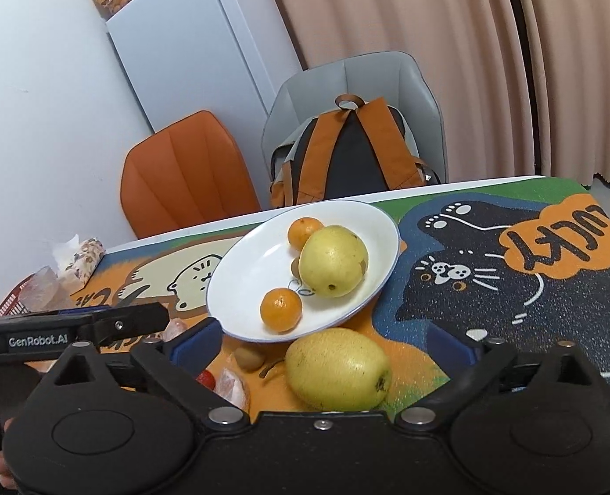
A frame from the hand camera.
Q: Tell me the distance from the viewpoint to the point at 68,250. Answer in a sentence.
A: The camera is 638 millimeters from the point at 68,250.
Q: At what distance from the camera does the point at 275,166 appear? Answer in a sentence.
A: The camera is 830 millimeters from the point at 275,166.
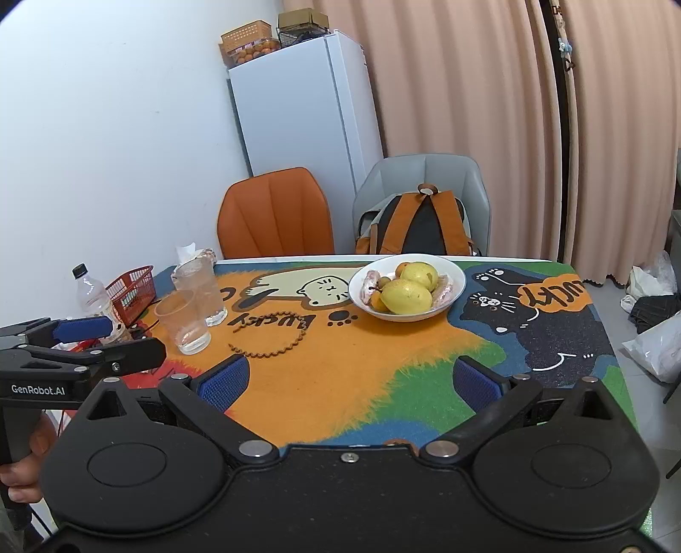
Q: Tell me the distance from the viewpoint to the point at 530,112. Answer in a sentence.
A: The camera is 1261 millimeters from the point at 530,112.
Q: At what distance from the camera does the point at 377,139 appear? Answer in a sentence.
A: The camera is 1521 millimeters from the point at 377,139.
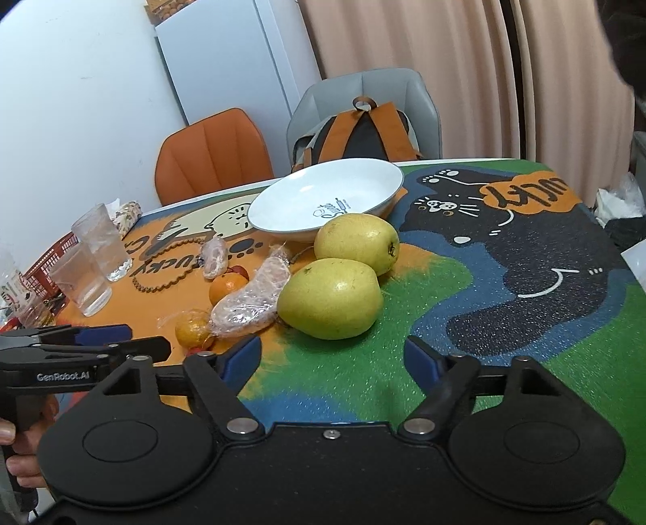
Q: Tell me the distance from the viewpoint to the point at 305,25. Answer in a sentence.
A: The camera is 1180 millimeters from the point at 305,25.
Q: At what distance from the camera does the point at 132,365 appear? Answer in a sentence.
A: The camera is 78 millimeters from the point at 132,365.
